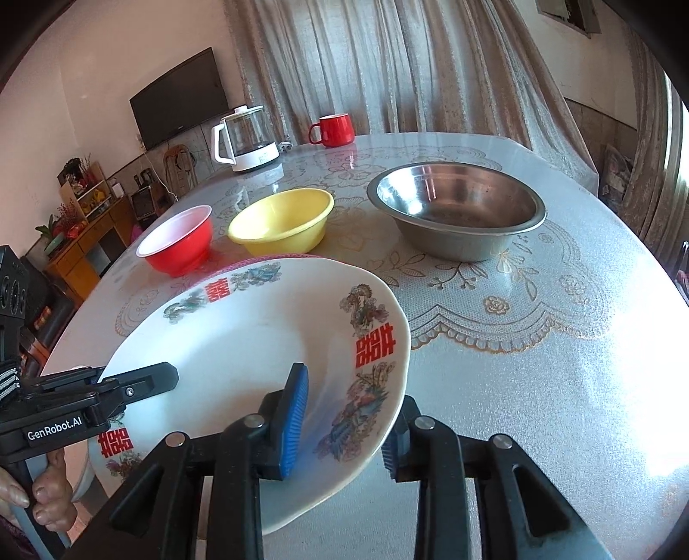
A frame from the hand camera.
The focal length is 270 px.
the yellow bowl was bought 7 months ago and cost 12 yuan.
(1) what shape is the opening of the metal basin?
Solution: the metal basin has a round opening.
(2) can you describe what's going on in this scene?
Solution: black grippers are holding a decorated white plate above a table with a shiny, patterned covering. a few bowls, a metal basin, a mug and a kettle sit on the table. behind it there are curtains, a wall-mounted screen and a wooden desk with things on it.
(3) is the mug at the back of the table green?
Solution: no, it's red
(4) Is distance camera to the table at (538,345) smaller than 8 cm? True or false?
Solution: false
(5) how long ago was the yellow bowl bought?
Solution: the yellow bowl was bought 7 months ago.
